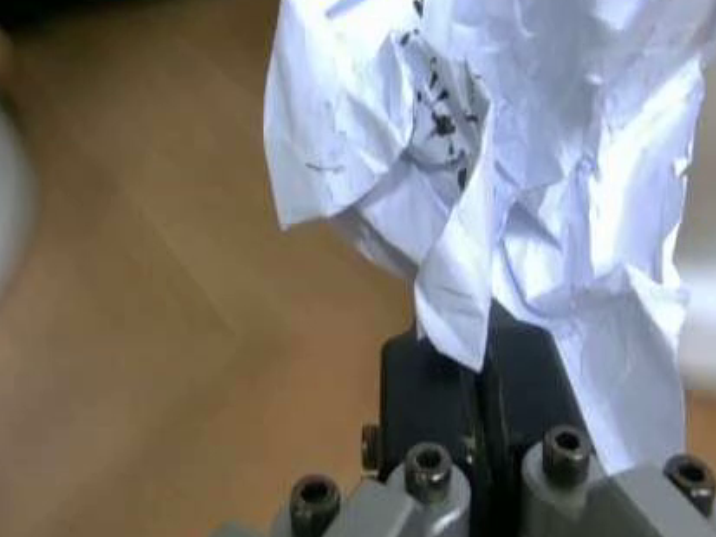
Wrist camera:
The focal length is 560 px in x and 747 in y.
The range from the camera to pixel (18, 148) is 616 mm.
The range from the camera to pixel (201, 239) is 526 mm.
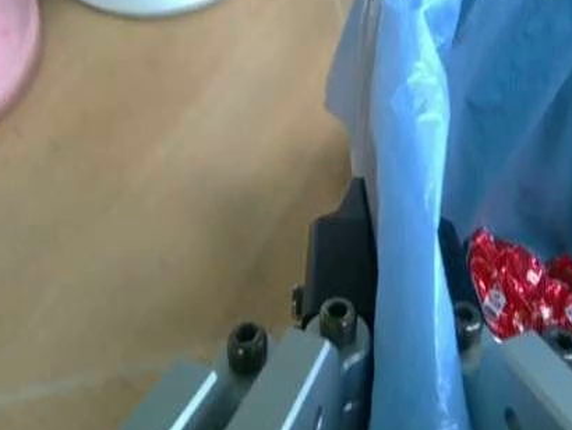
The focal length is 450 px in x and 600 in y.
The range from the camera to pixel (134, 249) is 485 mm.
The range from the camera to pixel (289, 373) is 79 mm.
